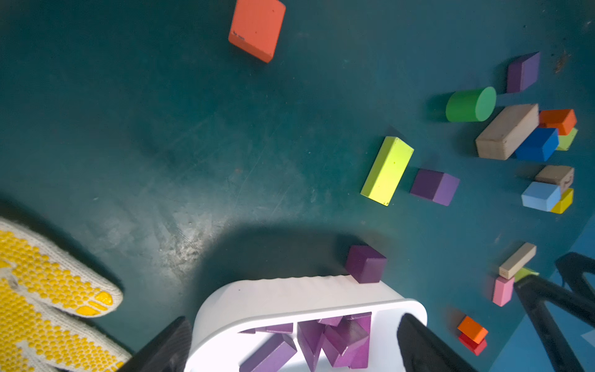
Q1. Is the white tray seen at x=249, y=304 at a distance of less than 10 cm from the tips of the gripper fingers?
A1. yes

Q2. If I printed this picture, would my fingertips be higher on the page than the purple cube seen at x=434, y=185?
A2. no

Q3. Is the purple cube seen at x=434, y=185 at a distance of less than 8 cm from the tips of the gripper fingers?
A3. no

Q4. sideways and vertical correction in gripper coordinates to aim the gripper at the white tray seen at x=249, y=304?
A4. left 3.4 cm; down 5.1 cm

